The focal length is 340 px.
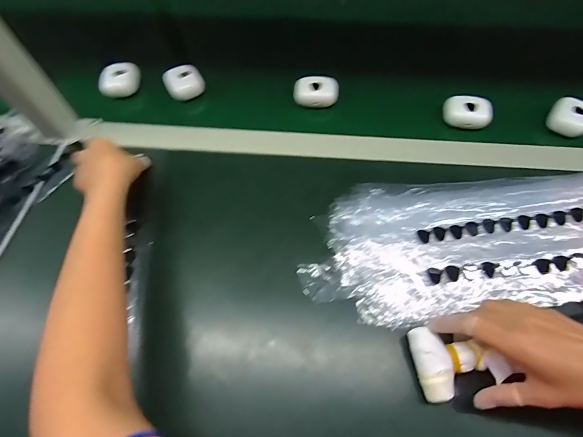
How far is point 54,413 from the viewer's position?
214 mm

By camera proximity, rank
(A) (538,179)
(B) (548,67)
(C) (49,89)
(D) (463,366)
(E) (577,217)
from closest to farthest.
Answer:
(D) (463,366)
(E) (577,217)
(A) (538,179)
(C) (49,89)
(B) (548,67)

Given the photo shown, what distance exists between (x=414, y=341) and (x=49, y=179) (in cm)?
48.2

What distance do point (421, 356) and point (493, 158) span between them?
283 mm

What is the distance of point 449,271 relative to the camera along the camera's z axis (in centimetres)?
35.0

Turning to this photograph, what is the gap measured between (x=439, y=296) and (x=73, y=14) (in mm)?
893

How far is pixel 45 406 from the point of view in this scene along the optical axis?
0.721 ft

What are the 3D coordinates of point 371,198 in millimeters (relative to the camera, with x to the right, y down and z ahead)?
(99, -24, 405)

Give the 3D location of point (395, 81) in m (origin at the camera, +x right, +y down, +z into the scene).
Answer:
(0.189, -0.246, 0.593)

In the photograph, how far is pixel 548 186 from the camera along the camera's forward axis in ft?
1.272

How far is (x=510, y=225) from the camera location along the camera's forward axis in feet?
1.203

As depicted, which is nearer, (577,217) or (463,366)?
(463,366)

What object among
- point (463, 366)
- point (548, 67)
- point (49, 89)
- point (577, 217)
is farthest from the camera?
point (548, 67)

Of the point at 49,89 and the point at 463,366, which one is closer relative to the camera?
the point at 463,366

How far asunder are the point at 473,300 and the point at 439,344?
80 mm

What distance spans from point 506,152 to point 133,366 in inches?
19.71

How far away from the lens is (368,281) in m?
0.359

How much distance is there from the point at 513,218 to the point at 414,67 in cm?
51.8

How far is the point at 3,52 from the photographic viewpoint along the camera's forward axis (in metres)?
0.392

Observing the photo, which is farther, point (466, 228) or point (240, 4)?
point (240, 4)

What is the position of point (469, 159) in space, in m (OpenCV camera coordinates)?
(0.234, -0.078, 0.427)

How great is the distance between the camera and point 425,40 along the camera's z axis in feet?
2.338

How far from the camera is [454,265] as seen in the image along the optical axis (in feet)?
1.157
